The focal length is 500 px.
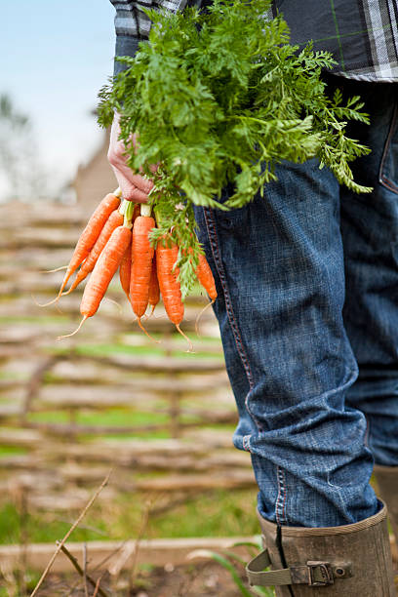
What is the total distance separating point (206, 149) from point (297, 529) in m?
0.67

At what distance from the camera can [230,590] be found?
1.51 metres

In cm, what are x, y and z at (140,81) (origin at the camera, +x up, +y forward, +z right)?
(29, 68, -8)

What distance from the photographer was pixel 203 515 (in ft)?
6.89

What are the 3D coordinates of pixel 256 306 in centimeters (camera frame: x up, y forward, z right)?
(-1, 90, 10)

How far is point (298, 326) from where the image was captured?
35.4 inches

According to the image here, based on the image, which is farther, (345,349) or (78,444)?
(78,444)

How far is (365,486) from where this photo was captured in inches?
36.3

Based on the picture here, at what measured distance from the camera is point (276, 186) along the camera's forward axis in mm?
872

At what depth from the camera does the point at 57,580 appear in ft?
5.15

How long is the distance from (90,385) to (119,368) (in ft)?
0.59

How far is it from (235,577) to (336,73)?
1184mm

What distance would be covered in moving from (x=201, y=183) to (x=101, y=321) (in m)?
2.26

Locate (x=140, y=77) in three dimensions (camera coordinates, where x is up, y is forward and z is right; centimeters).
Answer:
(31, 71, -8)

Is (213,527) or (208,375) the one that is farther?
(208,375)

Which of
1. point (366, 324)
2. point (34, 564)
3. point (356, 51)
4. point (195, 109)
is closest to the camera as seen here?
point (195, 109)

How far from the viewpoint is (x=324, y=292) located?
895mm

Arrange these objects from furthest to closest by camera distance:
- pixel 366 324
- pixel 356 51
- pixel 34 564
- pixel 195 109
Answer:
1. pixel 34 564
2. pixel 366 324
3. pixel 356 51
4. pixel 195 109

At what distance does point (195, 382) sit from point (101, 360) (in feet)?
1.71

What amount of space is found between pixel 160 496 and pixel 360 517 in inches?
64.2

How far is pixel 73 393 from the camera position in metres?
2.64

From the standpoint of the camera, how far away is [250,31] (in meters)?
0.73

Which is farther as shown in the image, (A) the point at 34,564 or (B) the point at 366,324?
(A) the point at 34,564
